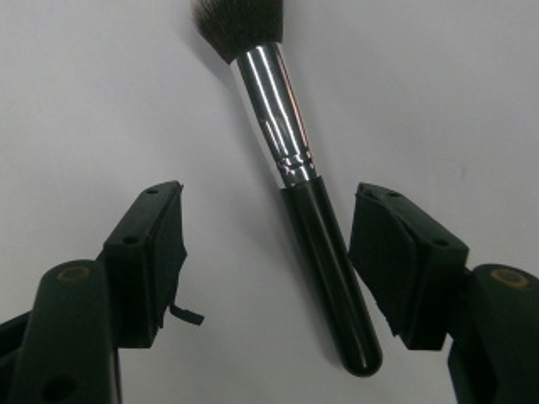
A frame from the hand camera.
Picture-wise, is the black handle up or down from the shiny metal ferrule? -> down
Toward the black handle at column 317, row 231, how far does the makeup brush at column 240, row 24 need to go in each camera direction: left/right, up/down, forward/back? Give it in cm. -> 2.8 right / 7.1 down / 1.0 forward
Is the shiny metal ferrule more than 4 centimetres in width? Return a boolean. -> False
